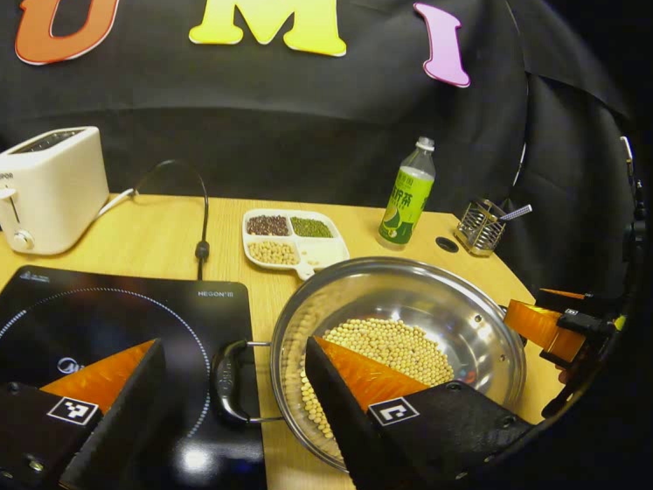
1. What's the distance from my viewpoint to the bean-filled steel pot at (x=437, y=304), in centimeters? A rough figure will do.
The depth is 31 cm.
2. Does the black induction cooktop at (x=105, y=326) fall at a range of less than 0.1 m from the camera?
nope
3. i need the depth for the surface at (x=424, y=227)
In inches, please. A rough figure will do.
Somewhere near 23 in.
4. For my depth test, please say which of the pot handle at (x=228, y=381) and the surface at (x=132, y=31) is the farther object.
The surface at (x=132, y=31), by depth.
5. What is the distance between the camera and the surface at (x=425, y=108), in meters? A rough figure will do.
Its depth is about 0.61 m.
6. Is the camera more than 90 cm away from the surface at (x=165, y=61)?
nope
